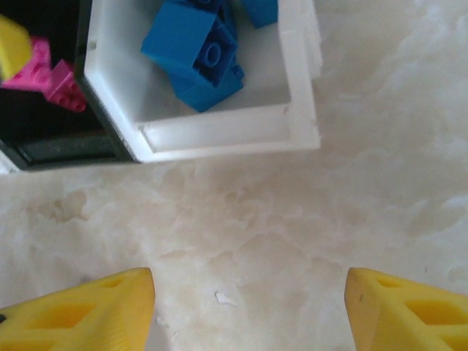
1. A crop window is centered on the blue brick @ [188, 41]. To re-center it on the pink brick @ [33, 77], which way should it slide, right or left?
Left.
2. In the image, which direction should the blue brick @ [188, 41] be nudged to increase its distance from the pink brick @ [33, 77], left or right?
Right.
